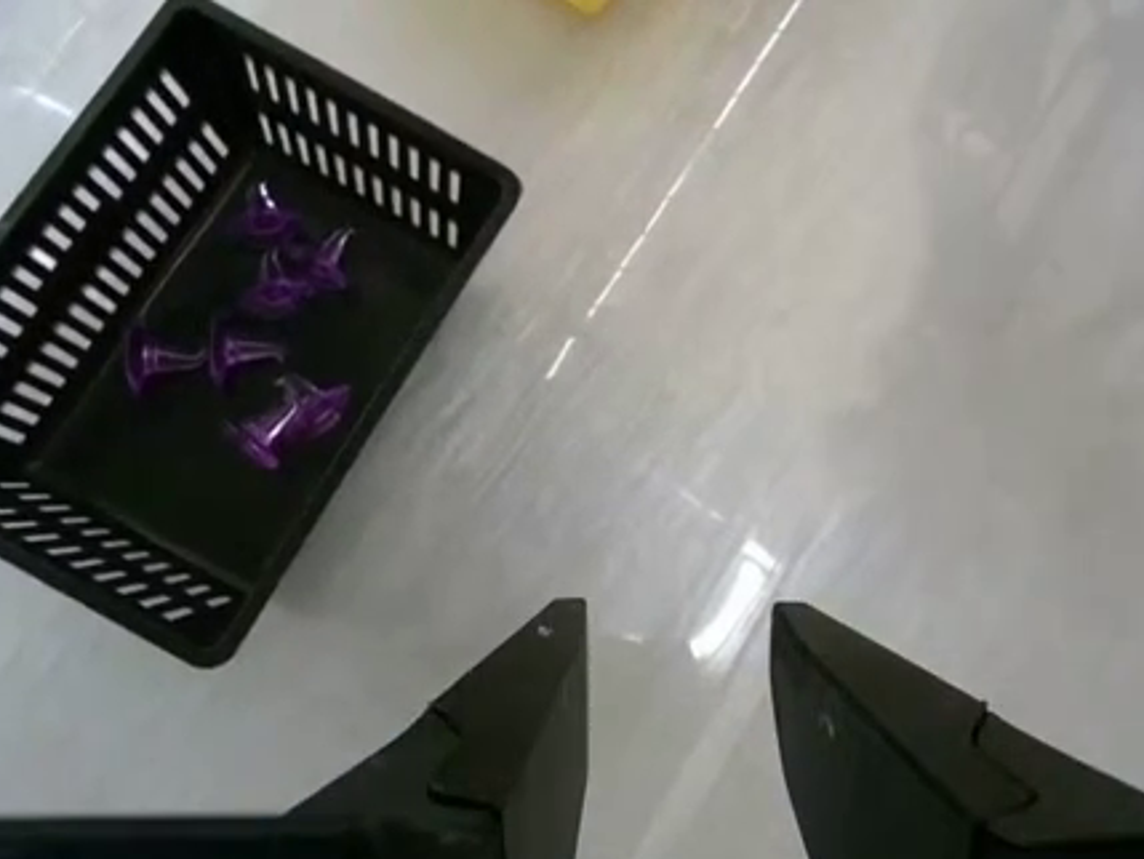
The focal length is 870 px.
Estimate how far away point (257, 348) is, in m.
0.274
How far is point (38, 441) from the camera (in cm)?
26.1
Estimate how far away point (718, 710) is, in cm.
27.7
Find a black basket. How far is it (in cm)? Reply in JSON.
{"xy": [92, 478], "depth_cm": 26.5}
